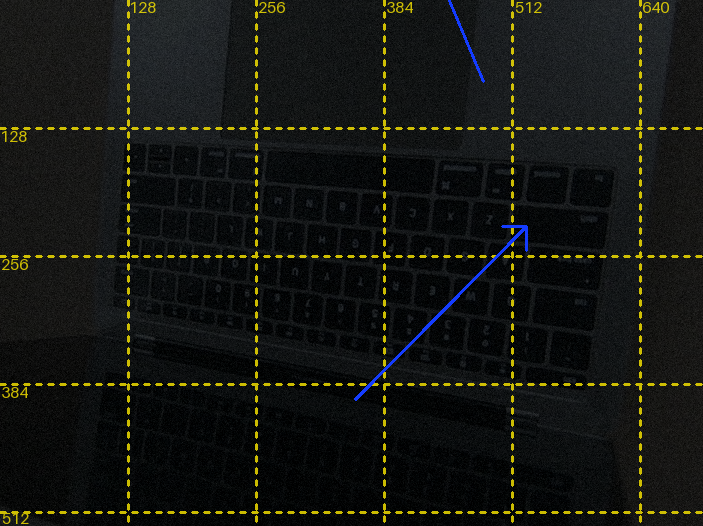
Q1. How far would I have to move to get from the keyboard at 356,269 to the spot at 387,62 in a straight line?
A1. Roughly 10.5 cm

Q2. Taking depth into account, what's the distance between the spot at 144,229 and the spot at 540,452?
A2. Roughly 25.1 cm

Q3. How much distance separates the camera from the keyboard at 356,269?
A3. Roughly 31.7 cm

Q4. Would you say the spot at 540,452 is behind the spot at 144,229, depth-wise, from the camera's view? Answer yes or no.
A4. No

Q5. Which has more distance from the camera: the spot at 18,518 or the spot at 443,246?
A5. The spot at 443,246

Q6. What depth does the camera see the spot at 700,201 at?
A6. Roughly 26.8 cm

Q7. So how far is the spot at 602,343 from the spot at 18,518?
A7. Roughly 23.6 cm

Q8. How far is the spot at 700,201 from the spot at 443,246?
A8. Roughly 11.2 cm

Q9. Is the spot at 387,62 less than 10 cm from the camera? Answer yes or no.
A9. No

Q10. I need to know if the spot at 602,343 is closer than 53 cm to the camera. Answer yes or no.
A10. Yes

